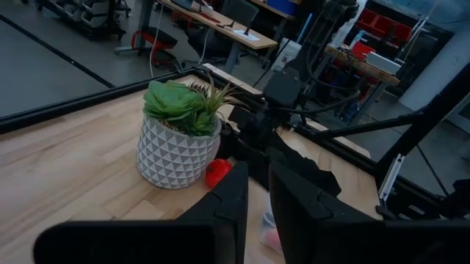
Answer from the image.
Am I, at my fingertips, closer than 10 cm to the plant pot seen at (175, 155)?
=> no
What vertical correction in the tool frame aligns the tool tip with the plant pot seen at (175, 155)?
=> 10.7 cm down
